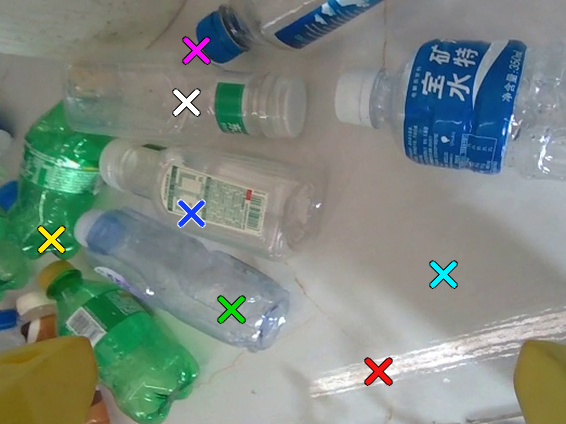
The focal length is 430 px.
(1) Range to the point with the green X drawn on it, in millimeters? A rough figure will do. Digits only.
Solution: 268
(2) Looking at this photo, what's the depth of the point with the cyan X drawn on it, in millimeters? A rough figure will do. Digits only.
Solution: 255
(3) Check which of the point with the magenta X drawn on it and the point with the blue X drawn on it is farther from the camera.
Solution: point with the magenta X drawn on it
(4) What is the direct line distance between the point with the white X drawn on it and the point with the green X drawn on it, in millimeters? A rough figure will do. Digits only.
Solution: 132
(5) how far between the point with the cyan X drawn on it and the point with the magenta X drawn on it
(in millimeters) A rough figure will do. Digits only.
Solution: 235
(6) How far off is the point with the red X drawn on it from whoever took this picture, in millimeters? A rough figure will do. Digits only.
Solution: 282
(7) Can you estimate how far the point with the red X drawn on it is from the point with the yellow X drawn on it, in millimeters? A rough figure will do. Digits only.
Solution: 277
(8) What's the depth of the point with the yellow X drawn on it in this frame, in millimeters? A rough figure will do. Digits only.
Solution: 355
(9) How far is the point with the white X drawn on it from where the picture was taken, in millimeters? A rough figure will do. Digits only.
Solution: 263
